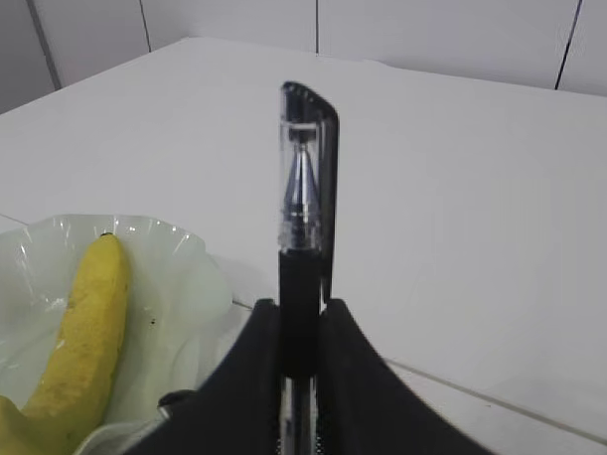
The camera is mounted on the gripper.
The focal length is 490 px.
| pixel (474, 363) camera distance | 32.4 cm |
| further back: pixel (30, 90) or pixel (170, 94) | pixel (30, 90) |
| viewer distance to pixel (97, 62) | 121.1 cm |
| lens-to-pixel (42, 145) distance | 61.6 cm |
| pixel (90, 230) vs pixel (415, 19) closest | pixel (90, 230) |
